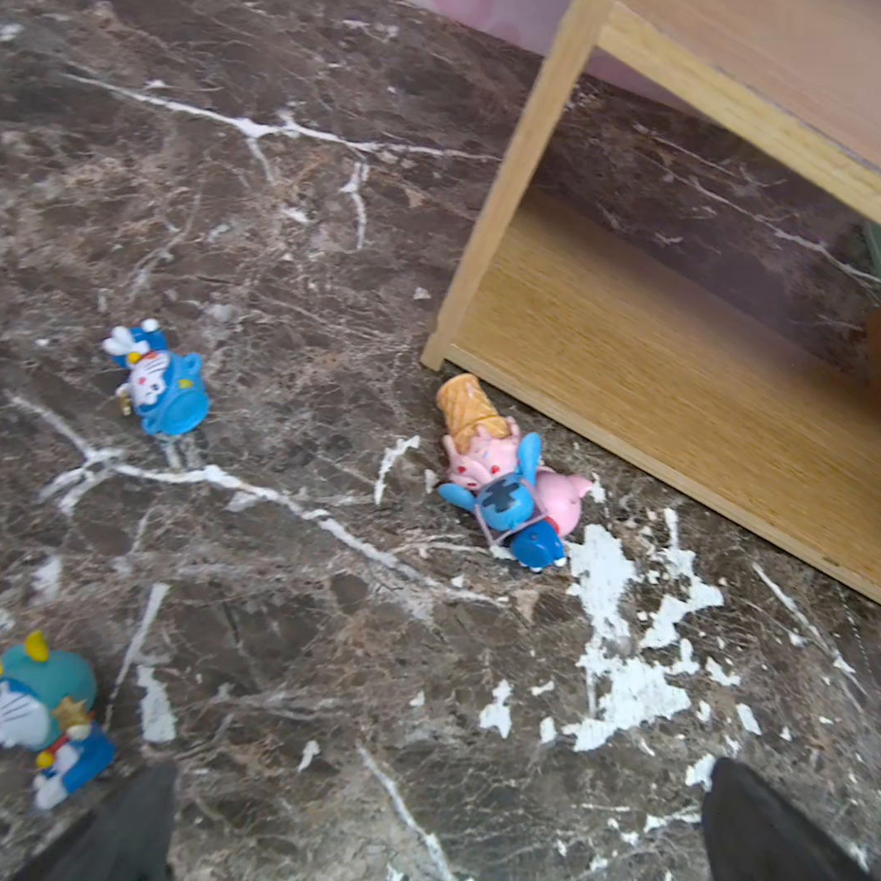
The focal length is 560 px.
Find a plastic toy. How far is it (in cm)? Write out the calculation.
Pixel: (43, 694)
Endpoints: (7, 652), (91, 778)
Size in the image = √((91 - 7)² + (778 - 652)²) = 151 px
True size ≈ 4.7 cm
Distance = focal length × true size / size in the image = 560 × 4.7 / 151 = 17.4 cm
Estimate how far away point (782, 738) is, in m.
0.278
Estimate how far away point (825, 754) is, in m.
0.281
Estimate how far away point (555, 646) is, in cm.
26.2
